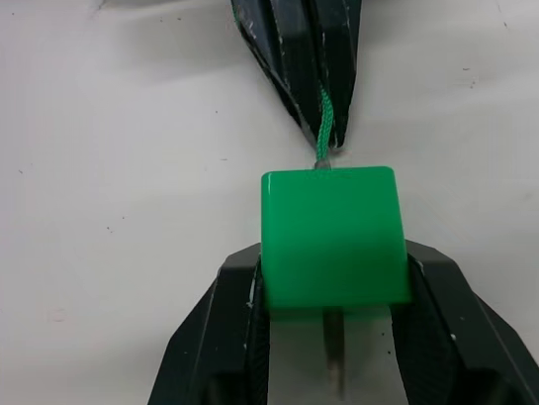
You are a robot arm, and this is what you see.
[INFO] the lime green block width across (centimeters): 2.8
